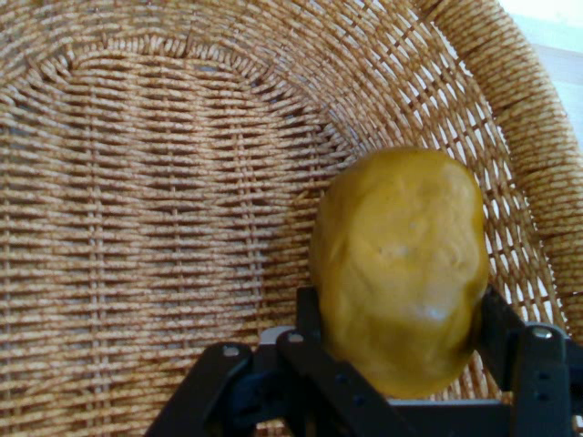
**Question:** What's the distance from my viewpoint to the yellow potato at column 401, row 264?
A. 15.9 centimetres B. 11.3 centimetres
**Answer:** A

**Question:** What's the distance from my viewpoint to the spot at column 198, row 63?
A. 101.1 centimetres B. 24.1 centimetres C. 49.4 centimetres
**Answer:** B

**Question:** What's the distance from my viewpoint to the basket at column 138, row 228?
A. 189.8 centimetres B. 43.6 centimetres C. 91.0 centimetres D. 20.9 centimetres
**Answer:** D

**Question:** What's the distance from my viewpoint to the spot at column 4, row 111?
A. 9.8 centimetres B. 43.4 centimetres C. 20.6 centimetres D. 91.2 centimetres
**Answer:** C

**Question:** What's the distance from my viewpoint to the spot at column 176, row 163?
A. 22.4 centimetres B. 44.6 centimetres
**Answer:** A

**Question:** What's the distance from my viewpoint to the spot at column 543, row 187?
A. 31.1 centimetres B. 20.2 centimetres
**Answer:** B

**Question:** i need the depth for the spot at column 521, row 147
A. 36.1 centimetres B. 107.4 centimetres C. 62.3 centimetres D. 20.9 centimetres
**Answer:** D

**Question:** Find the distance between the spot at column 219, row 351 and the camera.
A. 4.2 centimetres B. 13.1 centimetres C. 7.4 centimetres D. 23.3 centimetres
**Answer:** B

